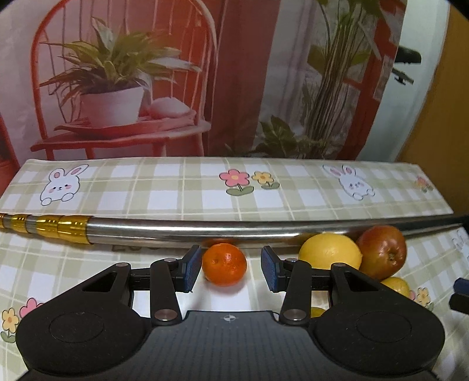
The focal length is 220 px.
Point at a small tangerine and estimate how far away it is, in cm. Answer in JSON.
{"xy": [224, 264], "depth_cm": 18.0}
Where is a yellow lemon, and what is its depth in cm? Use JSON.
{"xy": [330, 250], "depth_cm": 18.0}
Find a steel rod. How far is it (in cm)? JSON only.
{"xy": [205, 230], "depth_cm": 21.1}
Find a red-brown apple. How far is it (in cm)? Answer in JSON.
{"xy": [382, 252], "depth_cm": 17.2}
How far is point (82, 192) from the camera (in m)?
0.265
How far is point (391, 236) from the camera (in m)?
0.178
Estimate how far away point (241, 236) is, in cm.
21.3
